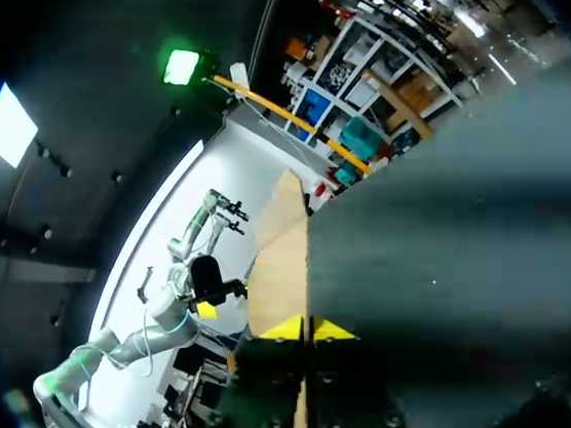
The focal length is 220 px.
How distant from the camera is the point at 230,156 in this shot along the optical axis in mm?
3594

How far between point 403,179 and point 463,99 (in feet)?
7.538

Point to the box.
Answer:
(276, 267)

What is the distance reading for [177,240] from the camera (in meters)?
1.278

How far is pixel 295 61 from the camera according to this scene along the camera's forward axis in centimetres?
248.2

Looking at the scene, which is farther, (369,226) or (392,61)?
(392,61)

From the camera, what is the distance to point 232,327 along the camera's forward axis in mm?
2873

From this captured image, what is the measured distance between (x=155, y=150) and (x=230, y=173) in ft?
4.815

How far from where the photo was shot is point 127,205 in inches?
112.59

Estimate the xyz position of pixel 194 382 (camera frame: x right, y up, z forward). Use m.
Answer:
(-0.797, -1.351, 1.253)

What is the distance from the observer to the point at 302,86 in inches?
104.99

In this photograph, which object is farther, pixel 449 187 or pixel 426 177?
pixel 426 177

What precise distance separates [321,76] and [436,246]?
2.824 metres

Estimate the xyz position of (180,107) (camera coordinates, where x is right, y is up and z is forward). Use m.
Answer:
(-1.772, 1.803, 2.965)

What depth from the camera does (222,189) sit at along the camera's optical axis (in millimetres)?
3404

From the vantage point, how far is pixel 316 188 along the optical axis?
3807 millimetres

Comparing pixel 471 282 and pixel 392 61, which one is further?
pixel 392 61

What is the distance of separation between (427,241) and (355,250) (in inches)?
6.11
